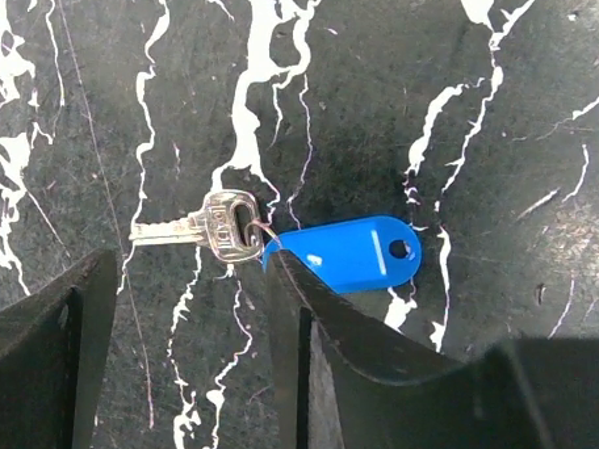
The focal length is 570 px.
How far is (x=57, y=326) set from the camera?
0.293 ft

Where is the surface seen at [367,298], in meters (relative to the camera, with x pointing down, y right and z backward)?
(0.023, 0.020, -0.184)

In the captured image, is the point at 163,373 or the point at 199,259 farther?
the point at 163,373

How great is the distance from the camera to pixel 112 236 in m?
0.21

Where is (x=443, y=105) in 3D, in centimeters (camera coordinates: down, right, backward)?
(-3.2, 3.8, -15.8)

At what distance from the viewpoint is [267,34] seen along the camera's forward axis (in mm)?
164

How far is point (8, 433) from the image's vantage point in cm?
6.7

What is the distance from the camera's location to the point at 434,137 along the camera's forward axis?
0.529ft

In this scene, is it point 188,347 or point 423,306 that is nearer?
point 423,306

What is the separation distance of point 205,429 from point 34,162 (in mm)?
124

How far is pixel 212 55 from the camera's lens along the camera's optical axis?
0.561 ft

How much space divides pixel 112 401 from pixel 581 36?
0.692ft

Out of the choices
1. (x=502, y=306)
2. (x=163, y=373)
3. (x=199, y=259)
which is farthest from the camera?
(x=163, y=373)

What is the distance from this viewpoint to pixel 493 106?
0.15 m

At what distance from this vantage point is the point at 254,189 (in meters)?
0.18

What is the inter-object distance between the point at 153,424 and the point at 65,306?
0.15 meters

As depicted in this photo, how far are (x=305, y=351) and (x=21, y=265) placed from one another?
0.597 feet

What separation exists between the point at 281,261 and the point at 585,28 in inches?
3.58

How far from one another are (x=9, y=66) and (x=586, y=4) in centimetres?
18.2

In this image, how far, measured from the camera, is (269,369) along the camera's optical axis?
20.6 centimetres

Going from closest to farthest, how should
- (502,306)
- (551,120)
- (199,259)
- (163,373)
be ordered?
1. (551,120)
2. (502,306)
3. (199,259)
4. (163,373)

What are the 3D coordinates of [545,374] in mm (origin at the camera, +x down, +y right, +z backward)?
(9, 14, -36)
